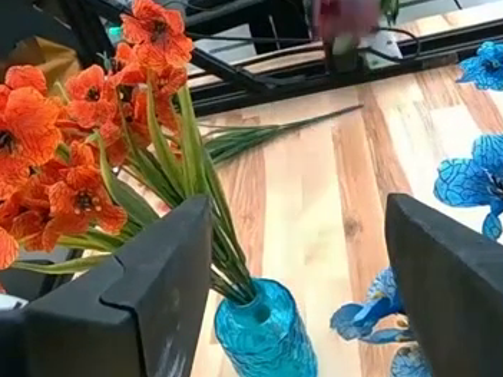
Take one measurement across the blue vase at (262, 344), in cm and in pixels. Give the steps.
Real size ≈ 5.6 cm
Edges: (231, 360), (303, 324)
Apparent size = sqrt((303 - 231)^2 + (360 - 324)^2) = 80 px
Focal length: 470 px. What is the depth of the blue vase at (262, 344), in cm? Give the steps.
Depth = focal length * real size / apparent size = 470 * 5.6 / 80 = 32.9 cm
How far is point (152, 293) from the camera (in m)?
0.069
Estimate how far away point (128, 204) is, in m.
0.225
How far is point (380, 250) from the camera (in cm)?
46.2
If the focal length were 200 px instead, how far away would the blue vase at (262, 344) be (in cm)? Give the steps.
Depth = focal length * real size / apparent size = 200 * 5.6 / 80 = 14.0 cm
